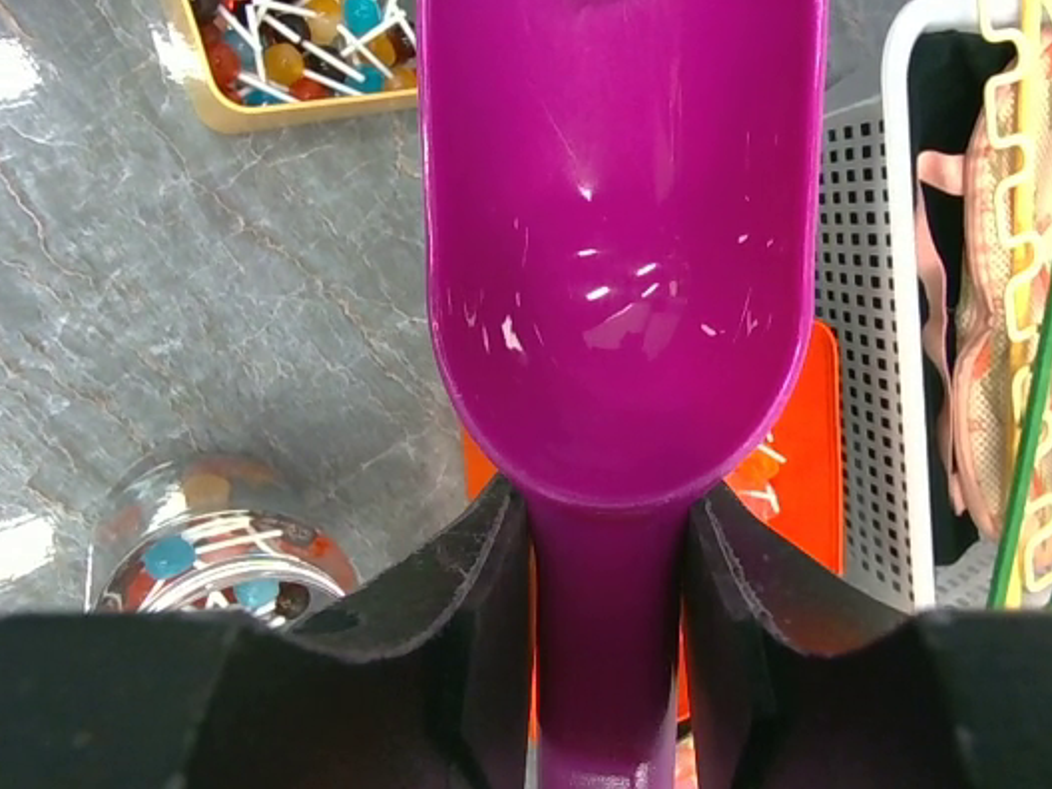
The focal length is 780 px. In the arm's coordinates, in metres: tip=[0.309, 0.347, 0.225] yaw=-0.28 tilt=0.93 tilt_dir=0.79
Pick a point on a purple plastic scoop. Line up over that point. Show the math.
Purple plastic scoop: at (620, 124)
Spot straight below the gripper: (340, 382)
Offset right in the image ≈ -0.007 m, after correcting for the viewing angle (in raw pixels, the point is right of the landing spot)
Offset up in the image ≈ 0.061 m
Image right, in the arm's axes = (cos(yaw), sin(yaw)) = (cos(-0.28), sin(-0.28)) = (0.961, -0.276)
Image up, in the arm's axes = (-sin(yaw), cos(yaw)) = (0.276, 0.961)
Move = offset right × image right + offset up × image up = -0.007 × (0.961, -0.276) + 0.061 × (0.276, 0.961) = (0.010, 0.061) m
Goal = tip + move = (0.309, 0.347) + (0.010, 0.061) = (0.319, 0.408) m
Distance to move = √(0.010² + 0.061²) = 0.062 m
Lined up to begin with (within 0.02 m)? 0.062 ≥ 0.02, so no
